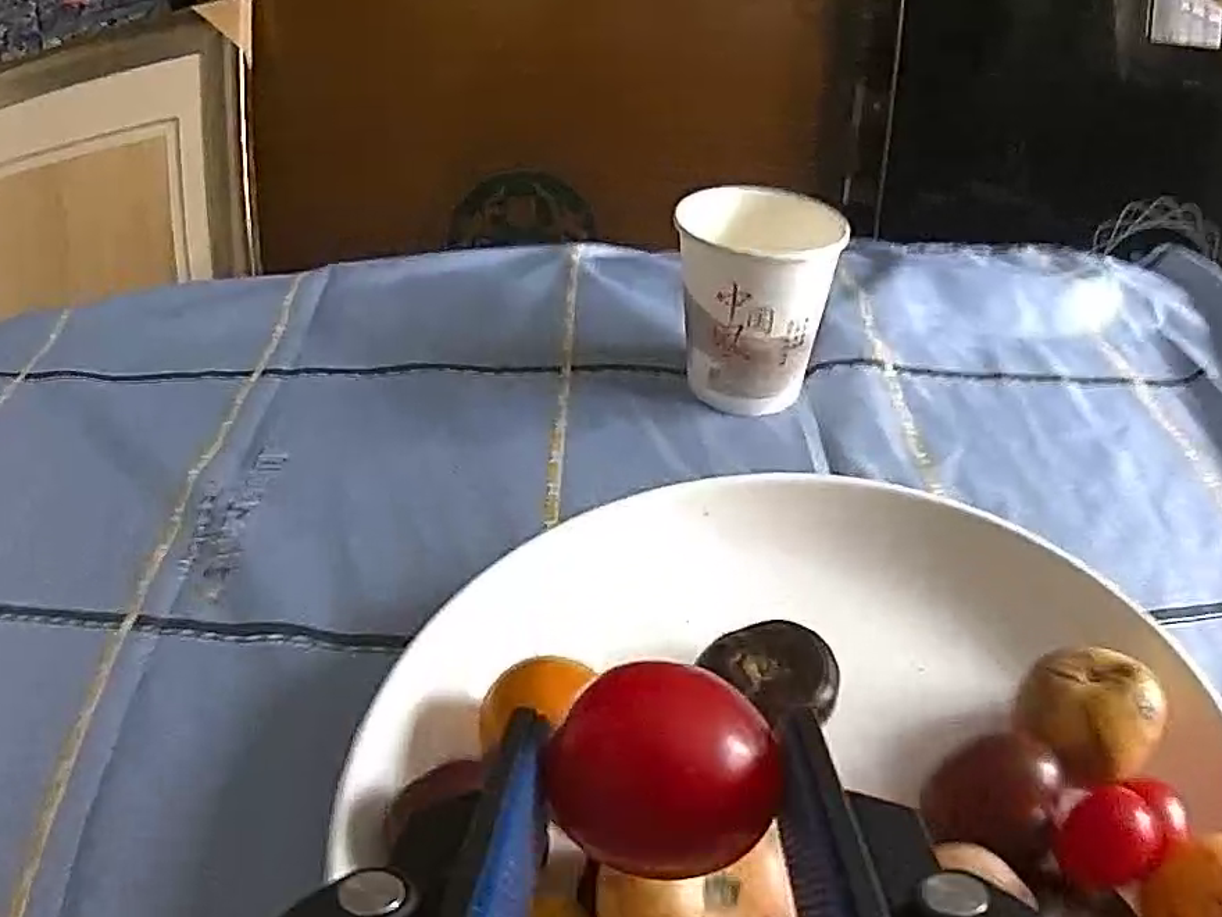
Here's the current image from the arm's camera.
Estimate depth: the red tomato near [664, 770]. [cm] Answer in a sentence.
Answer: The depth of the red tomato near [664, 770] is 11 centimetres.
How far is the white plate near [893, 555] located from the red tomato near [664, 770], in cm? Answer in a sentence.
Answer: As the crow flies, the white plate near [893, 555] to the red tomato near [664, 770] is 19 centimetres.
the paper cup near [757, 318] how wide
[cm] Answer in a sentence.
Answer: For the paper cup near [757, 318], the width is 6 centimetres.
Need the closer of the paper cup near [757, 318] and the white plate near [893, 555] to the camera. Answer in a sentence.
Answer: Looking at the paper cup near [757, 318] and the white plate near [893, 555], the camera sits closer to the white plate.
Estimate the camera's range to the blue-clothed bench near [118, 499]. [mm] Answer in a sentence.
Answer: From the lens, the blue-clothed bench near [118, 499] is about 316 millimetres away.
